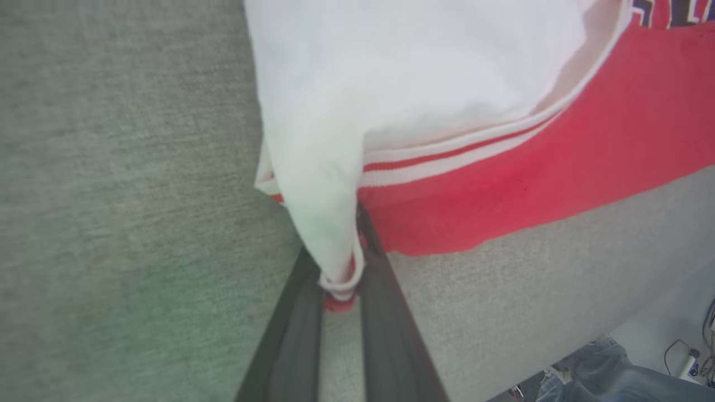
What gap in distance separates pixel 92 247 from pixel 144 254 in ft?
0.046

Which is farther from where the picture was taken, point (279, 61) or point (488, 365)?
point (488, 365)

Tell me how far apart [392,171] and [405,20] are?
47 millimetres

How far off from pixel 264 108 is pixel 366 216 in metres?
0.046

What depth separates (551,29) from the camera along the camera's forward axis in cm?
10.2

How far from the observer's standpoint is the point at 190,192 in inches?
3.30

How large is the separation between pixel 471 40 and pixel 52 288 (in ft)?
0.501

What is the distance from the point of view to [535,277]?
14.4 cm

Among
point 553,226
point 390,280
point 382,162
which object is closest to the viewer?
point 390,280

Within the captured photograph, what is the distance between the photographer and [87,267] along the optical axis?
0.259 ft

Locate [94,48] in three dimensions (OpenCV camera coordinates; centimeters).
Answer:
(-7.2, -3.9, 7.2)

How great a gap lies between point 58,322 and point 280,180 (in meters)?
0.081

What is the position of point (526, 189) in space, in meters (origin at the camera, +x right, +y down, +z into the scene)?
(0.073, -0.001, 0.117)

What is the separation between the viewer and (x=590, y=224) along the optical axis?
150 mm

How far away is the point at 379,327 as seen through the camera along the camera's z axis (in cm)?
6.2

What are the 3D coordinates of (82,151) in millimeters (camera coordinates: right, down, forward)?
(-77, -11, 74)

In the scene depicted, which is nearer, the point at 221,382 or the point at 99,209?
the point at 99,209

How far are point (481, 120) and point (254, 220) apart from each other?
0.280 ft

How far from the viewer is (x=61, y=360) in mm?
81

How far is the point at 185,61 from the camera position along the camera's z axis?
3.09 inches

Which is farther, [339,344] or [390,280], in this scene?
[339,344]

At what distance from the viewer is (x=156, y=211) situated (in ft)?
0.269

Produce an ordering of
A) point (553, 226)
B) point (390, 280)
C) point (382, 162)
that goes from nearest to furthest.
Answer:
point (390, 280) → point (382, 162) → point (553, 226)
